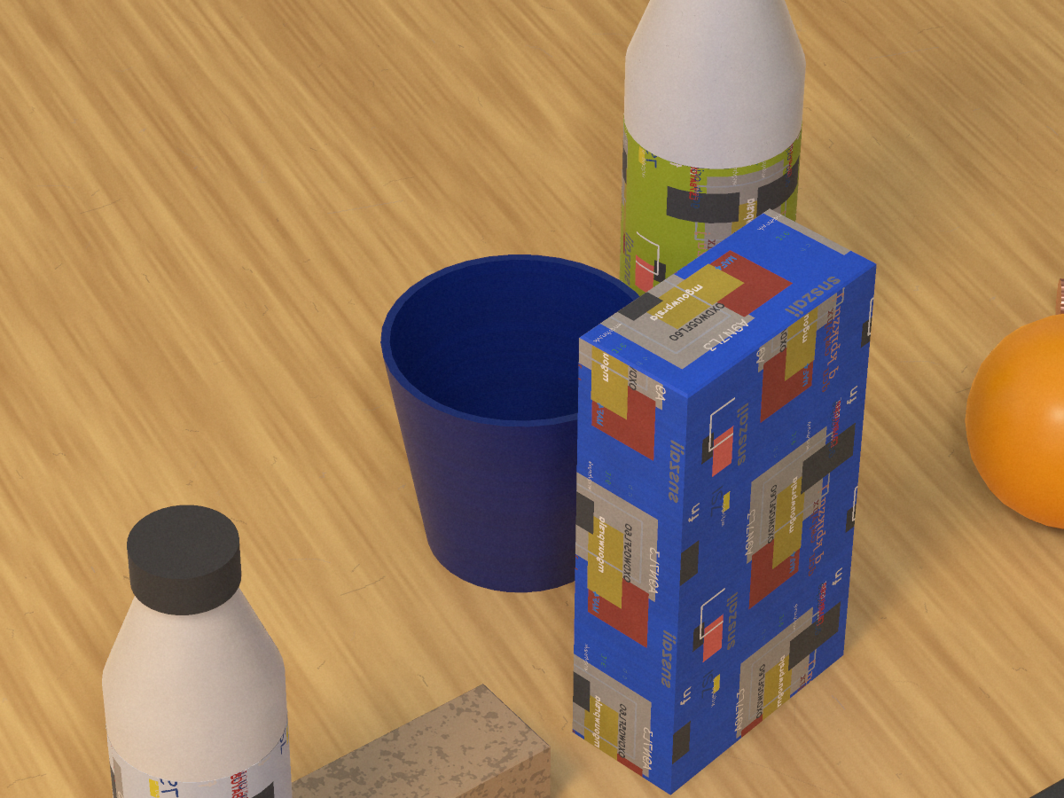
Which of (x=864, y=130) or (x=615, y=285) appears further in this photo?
(x=864, y=130)

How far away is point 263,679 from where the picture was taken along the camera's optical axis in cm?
94.0

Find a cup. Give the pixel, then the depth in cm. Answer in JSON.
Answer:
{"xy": [504, 371], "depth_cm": 117.2}

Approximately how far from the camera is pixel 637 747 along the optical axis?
3.519 ft

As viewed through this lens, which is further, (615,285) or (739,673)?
(615,285)

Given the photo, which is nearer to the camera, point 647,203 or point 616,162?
point 647,203

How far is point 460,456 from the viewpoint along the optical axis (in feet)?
3.612

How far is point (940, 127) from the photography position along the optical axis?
53.50 inches

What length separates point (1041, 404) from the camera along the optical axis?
44.54 inches

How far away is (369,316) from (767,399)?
0.286m

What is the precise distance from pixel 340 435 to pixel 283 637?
0.104 meters

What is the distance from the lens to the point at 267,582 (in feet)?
3.772

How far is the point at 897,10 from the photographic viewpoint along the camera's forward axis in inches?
56.10

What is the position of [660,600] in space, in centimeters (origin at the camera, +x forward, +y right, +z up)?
(102.8, 3.8, -6.0)

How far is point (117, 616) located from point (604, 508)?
197mm

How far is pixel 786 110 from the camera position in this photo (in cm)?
113.5

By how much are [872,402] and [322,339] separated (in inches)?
7.89

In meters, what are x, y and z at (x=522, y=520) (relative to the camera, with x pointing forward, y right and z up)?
(1.118, -0.003, -0.039)
